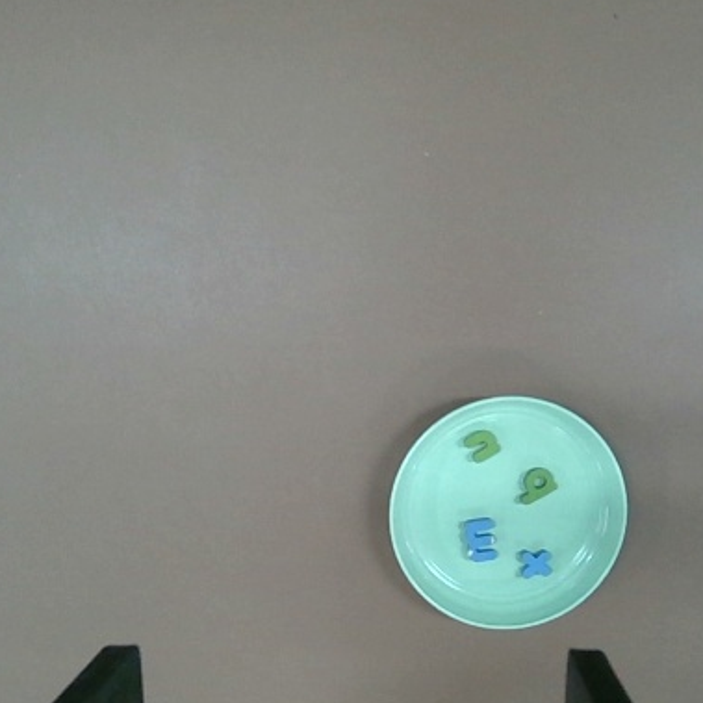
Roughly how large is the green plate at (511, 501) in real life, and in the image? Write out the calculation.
True size ≈ 19.9 cm
Opposite edges: (390, 512), (626, 512)
Size in pixels = 626 − 390 = 236 px
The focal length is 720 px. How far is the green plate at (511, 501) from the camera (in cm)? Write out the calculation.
Depth = focal length × true size / size in pixels = 720 × 19.9 / 236 = 60.7 cm
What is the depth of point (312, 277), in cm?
59.4
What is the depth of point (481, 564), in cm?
62.6
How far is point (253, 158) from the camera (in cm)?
57.9
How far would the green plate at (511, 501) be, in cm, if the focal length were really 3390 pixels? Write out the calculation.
Depth = focal length × true size / size in pixels = 3390 × 19.9 / 236 = 285.9 cm
